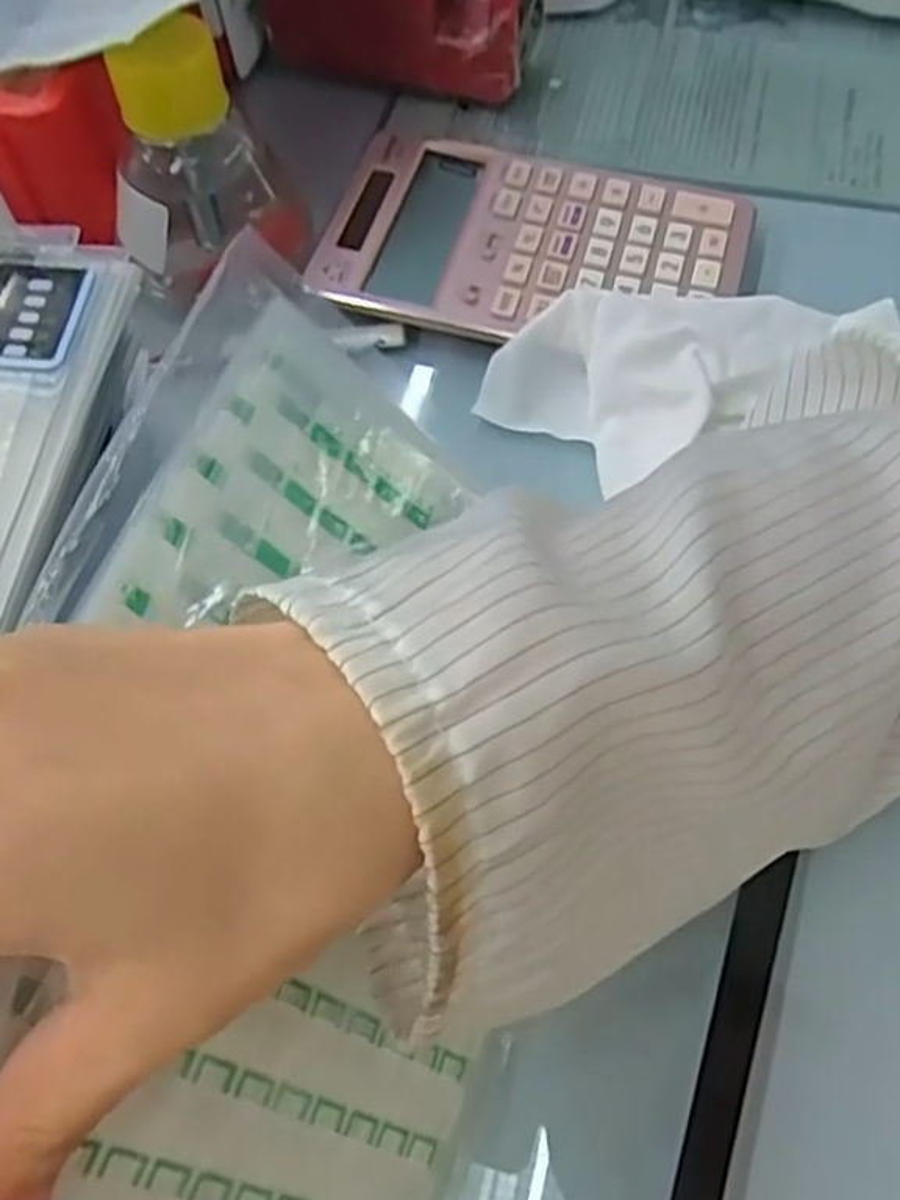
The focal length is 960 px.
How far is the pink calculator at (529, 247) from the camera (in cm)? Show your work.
Edge pixels: (335, 212), (737, 290)
Real size ≈ 17.8 cm
Size in the image = √((737 - 335)² + (290 - 212)²) = 409 px
Depth = focal length × real size / size in the image = 960 × 17.8 / 409 = 41.8 cm
